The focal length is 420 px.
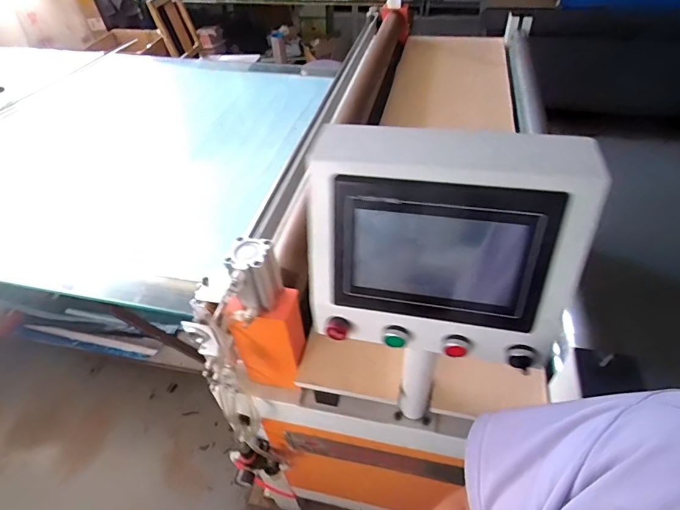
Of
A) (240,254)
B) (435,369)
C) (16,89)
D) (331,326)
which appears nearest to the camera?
(331,326)

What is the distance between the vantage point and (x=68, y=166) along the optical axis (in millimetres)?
1534

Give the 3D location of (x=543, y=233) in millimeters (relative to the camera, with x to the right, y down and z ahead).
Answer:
(175, -18, 359)

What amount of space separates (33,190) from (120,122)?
39.4 centimetres

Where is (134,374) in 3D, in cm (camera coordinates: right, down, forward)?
(-76.4, 44.4, 154.9)

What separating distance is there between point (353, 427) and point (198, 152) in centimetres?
123.0

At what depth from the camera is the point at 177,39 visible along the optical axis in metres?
2.425

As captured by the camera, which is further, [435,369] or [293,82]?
[293,82]

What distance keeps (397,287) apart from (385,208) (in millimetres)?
88

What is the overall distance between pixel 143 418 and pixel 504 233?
1496mm

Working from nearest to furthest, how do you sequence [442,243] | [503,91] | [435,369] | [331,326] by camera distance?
1. [442,243]
2. [331,326]
3. [435,369]
4. [503,91]

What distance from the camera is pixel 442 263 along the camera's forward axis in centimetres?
39.8

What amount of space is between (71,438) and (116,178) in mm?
932

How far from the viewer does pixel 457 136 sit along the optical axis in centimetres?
35.7

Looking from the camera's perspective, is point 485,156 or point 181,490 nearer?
point 485,156

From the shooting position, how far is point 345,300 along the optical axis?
0.448 m

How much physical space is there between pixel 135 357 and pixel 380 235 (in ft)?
4.881

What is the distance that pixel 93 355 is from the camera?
62.17 inches

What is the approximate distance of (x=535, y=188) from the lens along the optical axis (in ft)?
1.142

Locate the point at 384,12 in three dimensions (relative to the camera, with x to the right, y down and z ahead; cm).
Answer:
(16.5, -90.3, 155.0)

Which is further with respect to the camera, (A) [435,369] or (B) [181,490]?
(B) [181,490]

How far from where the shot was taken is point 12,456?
1.370 meters

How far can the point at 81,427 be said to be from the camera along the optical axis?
1438mm
